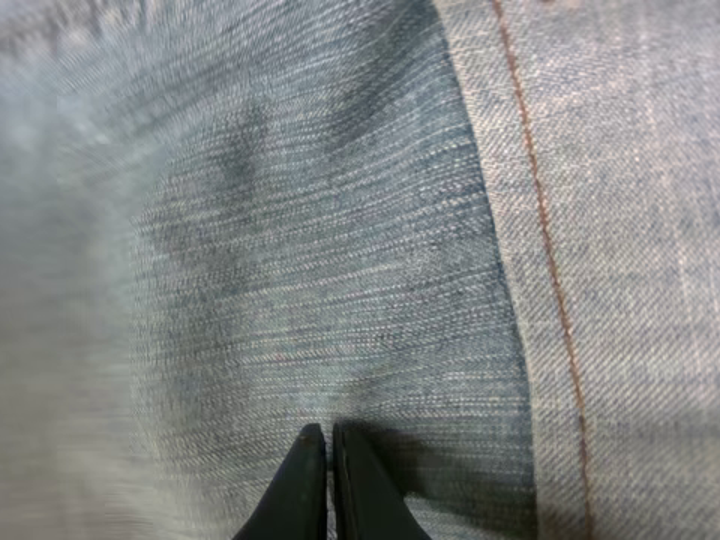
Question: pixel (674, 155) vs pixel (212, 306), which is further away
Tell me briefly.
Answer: Looks like pixel (212, 306).

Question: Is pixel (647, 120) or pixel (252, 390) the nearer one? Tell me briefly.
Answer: Going with pixel (647, 120).

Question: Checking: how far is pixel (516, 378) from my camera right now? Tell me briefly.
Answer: I'd say 8.4 centimetres.

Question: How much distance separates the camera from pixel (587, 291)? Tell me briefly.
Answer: I'd say 7.9 centimetres.

